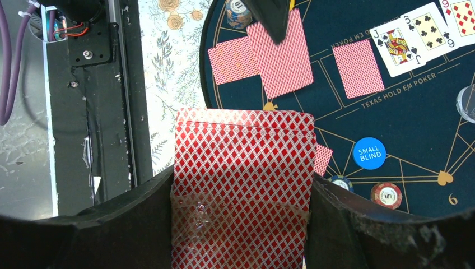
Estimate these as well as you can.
**Depth of the blue button from the viewer? Measure in inches. Number only.**
14.8

**Any idea how wide the blue button is? Measure in inches. Number only.**
2.0

**Estimate the true distance between the chip at (386, 194) and the blue button at (370, 149). Measure in inches. Number only.**
2.7

